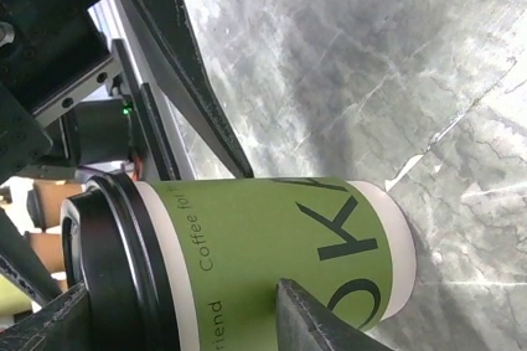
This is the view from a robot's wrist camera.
The green paper cup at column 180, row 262 sits 14 centimeters from the camera.
